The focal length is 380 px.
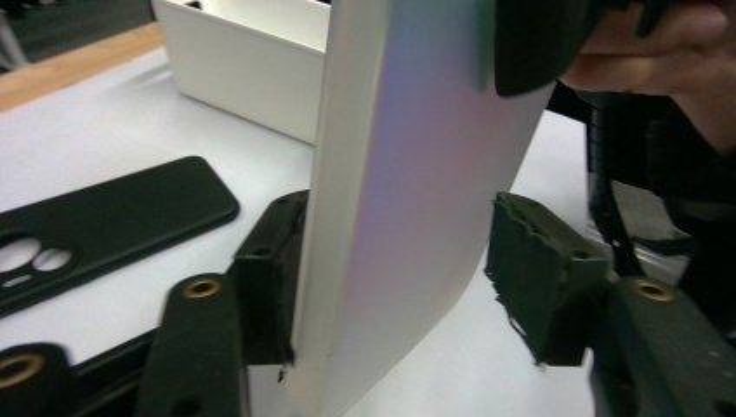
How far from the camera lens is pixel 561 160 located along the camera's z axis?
40.0cm

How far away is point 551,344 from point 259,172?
0.278m

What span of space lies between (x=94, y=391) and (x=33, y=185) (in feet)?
0.974

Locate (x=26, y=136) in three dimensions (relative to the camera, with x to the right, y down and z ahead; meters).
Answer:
(-0.279, -0.060, 0.306)

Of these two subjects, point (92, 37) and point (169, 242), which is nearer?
point (169, 242)

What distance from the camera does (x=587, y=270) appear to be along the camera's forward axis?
71 mm

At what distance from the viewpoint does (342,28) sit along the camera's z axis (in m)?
0.058

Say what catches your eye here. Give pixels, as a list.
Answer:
- phone (408, 198)

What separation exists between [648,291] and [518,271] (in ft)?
0.084

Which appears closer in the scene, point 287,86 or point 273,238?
point 273,238

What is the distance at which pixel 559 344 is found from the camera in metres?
0.078

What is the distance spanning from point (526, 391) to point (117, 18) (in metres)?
2.410

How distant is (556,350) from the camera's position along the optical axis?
3.08 inches

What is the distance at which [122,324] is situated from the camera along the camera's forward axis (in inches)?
8.31

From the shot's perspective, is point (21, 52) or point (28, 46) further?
point (28, 46)

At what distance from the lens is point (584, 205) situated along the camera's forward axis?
352 mm

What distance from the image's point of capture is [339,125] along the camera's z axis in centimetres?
6.5

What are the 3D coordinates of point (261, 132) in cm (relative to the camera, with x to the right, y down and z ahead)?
(-10.1, -7.2, 35.5)
